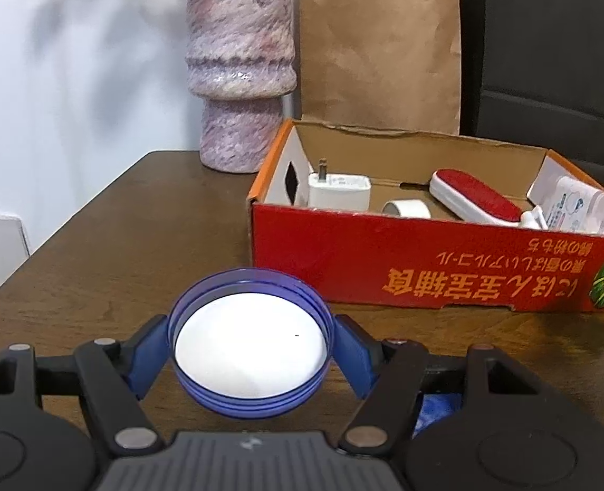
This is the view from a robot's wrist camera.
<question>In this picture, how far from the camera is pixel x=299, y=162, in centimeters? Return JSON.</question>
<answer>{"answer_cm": 39.3}</answer>
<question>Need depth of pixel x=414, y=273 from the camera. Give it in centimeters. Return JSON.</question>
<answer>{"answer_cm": 24.3}</answer>
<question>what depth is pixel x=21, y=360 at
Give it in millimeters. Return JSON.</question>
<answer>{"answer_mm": 74}</answer>
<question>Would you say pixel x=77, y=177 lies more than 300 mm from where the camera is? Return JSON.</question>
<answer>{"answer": true}</answer>
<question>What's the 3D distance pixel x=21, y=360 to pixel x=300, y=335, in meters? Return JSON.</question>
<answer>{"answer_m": 0.098}</answer>
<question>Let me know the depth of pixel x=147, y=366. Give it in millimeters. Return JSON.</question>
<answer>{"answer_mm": 111}</answer>
